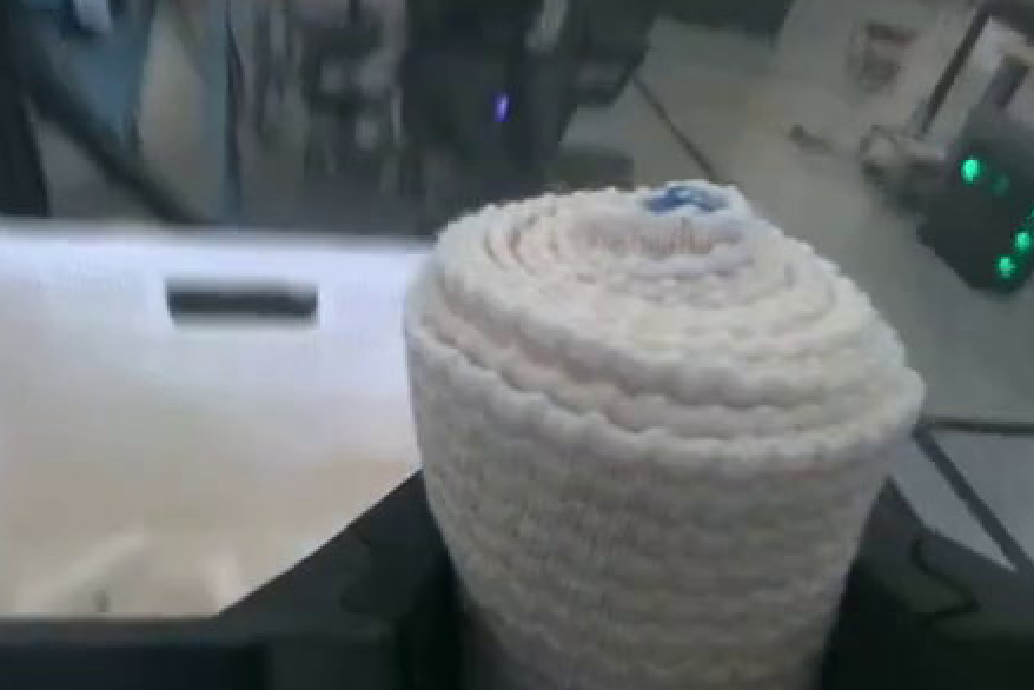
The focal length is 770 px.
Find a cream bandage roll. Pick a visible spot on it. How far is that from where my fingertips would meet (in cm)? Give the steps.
Where the fingertips would meet: pixel (596, 489), depth ≈ 10.9 cm
Cream bandage roll: pixel (670, 389), depth ≈ 5.9 cm
Forward = object depth − fingertip depth = 5.9 − 10.9 = -5.0 cm
Right of the fingertips ≈ 0.1 cm
Down from the fingertips ≈ -1.6 cm
Total distance = √(forward² + right² + down²) = √((-5.0)² + 0.1² + (-1.6)²) = 5.3 cm
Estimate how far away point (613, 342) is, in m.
0.060
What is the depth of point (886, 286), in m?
2.892
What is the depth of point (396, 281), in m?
0.456
